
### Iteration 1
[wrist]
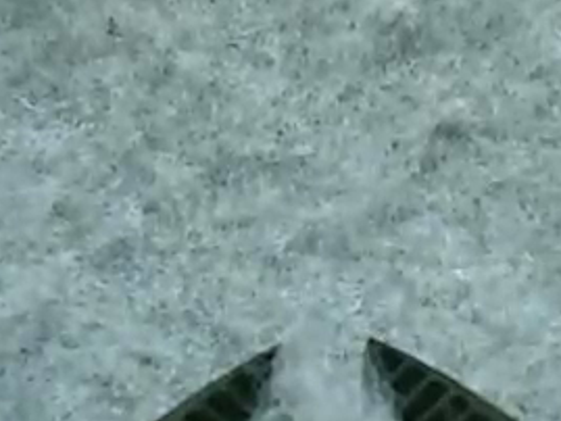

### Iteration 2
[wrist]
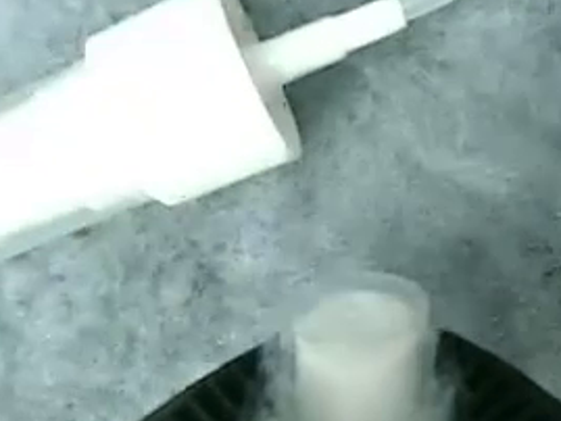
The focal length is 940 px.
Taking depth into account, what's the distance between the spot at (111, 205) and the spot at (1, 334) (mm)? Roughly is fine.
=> ~39 millimeters
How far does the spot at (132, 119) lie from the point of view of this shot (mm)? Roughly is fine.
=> ~104 millimeters
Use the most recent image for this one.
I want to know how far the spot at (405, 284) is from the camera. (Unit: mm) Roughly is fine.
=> ~126 millimeters
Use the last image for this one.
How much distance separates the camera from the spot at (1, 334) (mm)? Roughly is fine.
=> ~141 millimeters
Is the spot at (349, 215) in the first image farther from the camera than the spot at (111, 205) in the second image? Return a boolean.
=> True
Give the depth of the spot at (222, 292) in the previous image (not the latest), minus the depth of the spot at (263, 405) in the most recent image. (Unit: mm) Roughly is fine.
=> 20 millimeters
